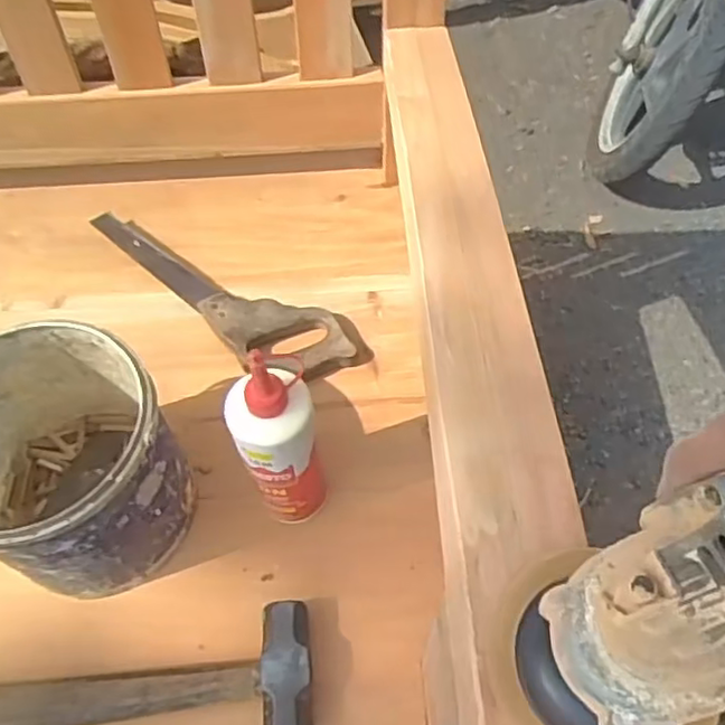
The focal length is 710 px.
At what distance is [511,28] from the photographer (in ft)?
6.88

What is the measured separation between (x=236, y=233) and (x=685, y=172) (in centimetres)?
128.4

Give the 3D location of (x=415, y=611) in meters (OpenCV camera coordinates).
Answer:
(0.048, 0.225, 0.643)

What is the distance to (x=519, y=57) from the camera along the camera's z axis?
6.686 ft

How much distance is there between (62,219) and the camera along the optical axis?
0.88 metres

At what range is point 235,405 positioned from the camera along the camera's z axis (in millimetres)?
532

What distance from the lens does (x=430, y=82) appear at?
64.0 cm

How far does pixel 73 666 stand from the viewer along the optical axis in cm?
62.8

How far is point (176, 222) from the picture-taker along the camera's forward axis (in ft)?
2.90

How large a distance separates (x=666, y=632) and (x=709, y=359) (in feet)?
4.38

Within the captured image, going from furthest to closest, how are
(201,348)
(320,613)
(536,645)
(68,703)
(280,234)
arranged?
1. (280,234)
2. (201,348)
3. (320,613)
4. (68,703)
5. (536,645)

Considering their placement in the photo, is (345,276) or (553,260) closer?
(345,276)

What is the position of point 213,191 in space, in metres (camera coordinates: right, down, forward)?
(-0.191, -0.219, 0.911)

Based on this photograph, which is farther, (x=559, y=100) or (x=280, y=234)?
(x=559, y=100)

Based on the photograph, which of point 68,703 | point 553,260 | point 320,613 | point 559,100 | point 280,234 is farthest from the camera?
point 559,100

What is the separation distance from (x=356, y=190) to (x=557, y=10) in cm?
157.4

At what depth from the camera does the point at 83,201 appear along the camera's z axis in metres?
0.90

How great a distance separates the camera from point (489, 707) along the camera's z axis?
0.966 feet

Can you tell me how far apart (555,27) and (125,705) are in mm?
2112

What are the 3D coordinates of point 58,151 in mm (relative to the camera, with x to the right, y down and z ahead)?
(-374, -259, 874)

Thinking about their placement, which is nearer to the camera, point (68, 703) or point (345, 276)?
point (68, 703)

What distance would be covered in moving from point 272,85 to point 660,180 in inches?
46.97

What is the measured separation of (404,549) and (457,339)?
32.0cm
